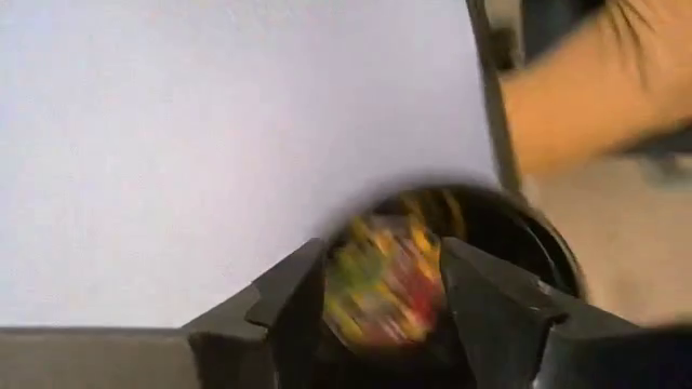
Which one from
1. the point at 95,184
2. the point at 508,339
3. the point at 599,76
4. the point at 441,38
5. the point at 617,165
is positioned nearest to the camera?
the point at 508,339

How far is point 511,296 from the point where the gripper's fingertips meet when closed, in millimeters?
47

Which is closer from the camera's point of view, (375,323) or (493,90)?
(375,323)

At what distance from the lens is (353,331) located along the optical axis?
0.26 m

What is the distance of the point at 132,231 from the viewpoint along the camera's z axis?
0.843 ft

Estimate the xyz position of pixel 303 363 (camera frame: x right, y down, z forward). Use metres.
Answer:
(-0.011, 0.040, 0.085)

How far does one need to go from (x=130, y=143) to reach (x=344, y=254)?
0.18 m

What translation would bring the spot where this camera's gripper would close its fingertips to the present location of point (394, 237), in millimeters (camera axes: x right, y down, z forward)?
(24, 11, 157)

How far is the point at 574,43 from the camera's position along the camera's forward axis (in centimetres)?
55.8

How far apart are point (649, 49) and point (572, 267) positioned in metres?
0.54

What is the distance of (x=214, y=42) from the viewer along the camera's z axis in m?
0.27

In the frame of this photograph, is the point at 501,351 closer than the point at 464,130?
Yes

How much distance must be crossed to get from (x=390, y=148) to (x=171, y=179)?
17.1 centimetres

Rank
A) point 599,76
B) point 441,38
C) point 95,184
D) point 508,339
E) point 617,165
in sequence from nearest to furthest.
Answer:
point 508,339 < point 95,184 < point 441,38 < point 599,76 < point 617,165

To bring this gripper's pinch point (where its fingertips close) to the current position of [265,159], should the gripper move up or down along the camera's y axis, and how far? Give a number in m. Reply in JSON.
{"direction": "up", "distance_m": 0.049}

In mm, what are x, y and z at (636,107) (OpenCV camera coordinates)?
(421, -133, 507)

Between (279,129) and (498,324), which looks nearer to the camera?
(498,324)

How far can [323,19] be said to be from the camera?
0.28 m

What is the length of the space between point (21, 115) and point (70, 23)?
0.08 meters

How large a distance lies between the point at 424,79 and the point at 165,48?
8.07 inches

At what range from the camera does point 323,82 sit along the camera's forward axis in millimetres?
280

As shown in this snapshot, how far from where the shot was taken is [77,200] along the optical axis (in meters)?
0.25

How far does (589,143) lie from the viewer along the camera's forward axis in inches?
20.23

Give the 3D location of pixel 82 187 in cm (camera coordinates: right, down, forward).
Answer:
(-19.5, -0.8, 25.4)

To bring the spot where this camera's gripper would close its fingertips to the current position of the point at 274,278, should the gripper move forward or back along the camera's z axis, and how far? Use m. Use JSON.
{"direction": "back", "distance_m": 0.033}

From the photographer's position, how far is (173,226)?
26.1 cm

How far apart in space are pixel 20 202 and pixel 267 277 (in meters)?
0.28
